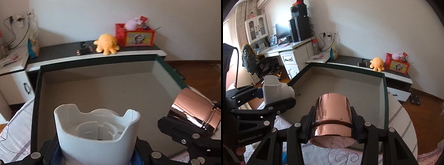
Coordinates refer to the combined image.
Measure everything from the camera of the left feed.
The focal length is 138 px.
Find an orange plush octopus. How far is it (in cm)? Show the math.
Pixel: (106, 44)
Edge pixels: (95, 48), (117, 41)
Size in the image = √((117 - 95)² + (48 - 41)²) = 23 px
Physical size ≈ 18.2 cm
Distance from the camera = focal length · physical size / size in the image = 138 · 18.2 / 23 = 109.2 cm
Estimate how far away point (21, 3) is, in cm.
86.3
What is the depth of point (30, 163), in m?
0.067
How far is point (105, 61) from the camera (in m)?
0.303
